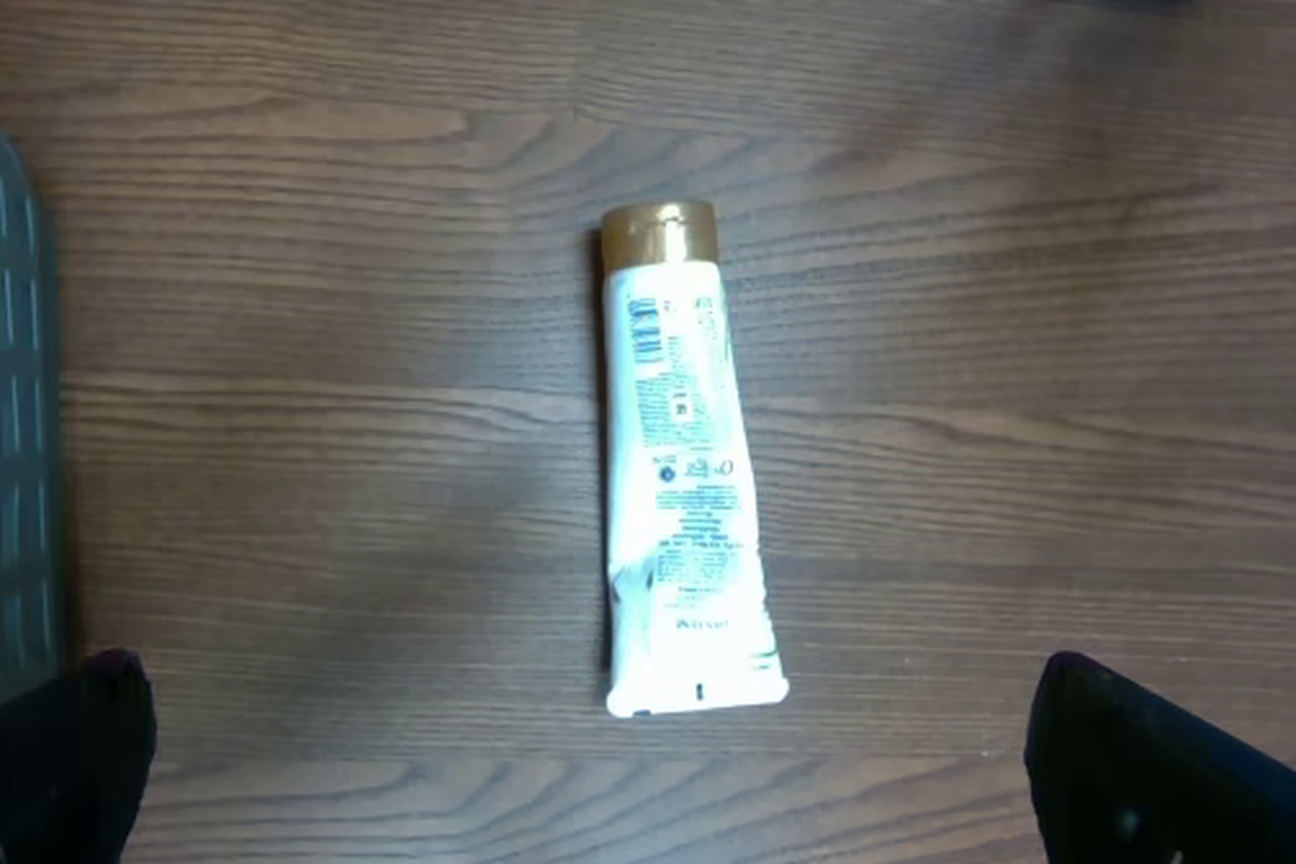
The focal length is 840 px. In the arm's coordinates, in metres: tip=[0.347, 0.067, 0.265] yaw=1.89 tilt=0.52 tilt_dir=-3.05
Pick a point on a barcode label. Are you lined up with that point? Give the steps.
Barcode label: pixel (644, 312)
Where the gripper would land: (491, 510)
Offset right in the picture: about 0.056 m
Offset up in the picture: about 0.081 m
Picture right, in the arm's axes = (cos(yaw), sin(yaw)) = (cos(1.89), sin(1.89)) = (-0.314, 0.949)
Picture up, in the arm's axes = (-sin(yaw), cos(yaw)) = (-0.949, -0.314)
Move = offset right * picture right + offset up * picture up = 0.056 * (-0.314, 0.949) + 0.081 * (-0.949, -0.314) = (-0.094, 0.028) m
New position = tip + move = (0.347, 0.067) + (-0.094, 0.028) = (0.253, 0.095) m
Distance to move = sqrt((-0.094)^2 + 0.028^2) = 0.098 m
Lined up (within 0.02 m)? 0.098 >= 0.02, so no
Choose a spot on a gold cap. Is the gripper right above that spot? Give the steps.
Gold cap: pixel (662, 232)
Where the gripper would land: (491, 510)
Offset right in the picture: about 0.064 m
Offset up in the picture: about 0.113 m
Picture right, in the arm's axes = (cos(yaw), sin(yaw)) = (cos(1.89), sin(1.89)) = (-0.314, 0.949)
Picture up, in the arm's axes = (-sin(yaw), cos(yaw)) = (-0.949, -0.314)
Move = offset right * picture right + offset up * picture up = 0.064 * (-0.314, 0.949) + 0.113 * (-0.949, -0.314) = (-0.127, 0.025) m
New position = tip + move = (0.347, 0.067) + (-0.127, 0.025) = (0.220, 0.092) m
Distance to move = sqrt((-0.127)^2 + 0.025^2) = 0.129 m
Lined up (within 0.02 m)? 0.129 >= 0.02, so no
